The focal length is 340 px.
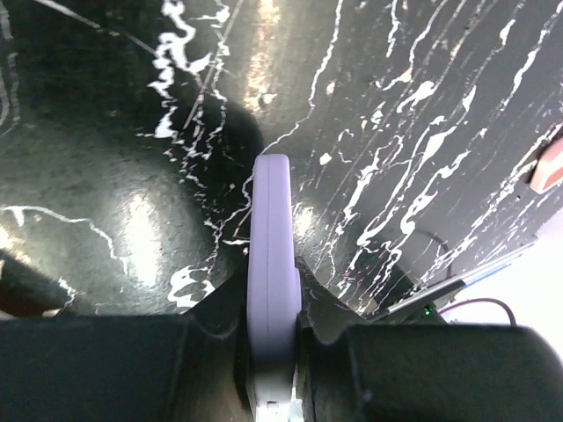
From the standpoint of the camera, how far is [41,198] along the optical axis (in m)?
0.105

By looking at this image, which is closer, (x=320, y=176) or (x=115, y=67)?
(x=115, y=67)

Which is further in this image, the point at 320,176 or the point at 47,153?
the point at 320,176

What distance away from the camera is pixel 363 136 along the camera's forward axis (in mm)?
161

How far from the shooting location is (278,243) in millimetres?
93

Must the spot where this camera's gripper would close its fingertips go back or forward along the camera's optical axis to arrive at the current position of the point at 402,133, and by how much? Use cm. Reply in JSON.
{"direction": "forward", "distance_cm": 2.5}

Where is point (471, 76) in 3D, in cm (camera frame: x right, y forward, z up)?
(9.4, 16.9, 6.9)

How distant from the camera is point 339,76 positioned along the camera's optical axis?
0.422 ft

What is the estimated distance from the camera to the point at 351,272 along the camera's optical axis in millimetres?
278

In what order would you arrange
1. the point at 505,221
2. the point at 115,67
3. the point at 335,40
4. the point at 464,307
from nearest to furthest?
the point at 115,67 < the point at 335,40 < the point at 505,221 < the point at 464,307

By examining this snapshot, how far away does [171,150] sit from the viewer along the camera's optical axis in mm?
116

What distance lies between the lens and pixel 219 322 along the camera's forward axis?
0.240 feet

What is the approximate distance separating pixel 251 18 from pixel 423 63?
0.085 meters

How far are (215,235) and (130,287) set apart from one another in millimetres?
45

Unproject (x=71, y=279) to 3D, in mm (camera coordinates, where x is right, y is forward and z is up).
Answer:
(-84, 135, -26)

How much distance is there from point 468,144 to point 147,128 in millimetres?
199

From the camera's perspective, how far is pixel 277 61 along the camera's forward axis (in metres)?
0.112

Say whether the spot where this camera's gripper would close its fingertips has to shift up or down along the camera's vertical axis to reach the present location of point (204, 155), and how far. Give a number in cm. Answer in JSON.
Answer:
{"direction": "up", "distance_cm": 4.1}

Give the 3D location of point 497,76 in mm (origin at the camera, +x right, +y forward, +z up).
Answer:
(114, 180, 73)

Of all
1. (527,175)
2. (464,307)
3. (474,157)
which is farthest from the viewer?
(464,307)

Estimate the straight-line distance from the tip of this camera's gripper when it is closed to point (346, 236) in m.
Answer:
0.089

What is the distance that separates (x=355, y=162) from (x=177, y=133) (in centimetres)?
9.3

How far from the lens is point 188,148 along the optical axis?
0.119 m

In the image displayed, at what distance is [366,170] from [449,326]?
15.5 cm

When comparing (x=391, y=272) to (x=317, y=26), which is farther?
(x=391, y=272)

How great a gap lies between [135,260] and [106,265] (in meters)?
0.011

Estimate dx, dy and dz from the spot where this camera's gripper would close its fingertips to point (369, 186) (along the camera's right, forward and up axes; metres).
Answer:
(0.051, 0.047, 0.035)
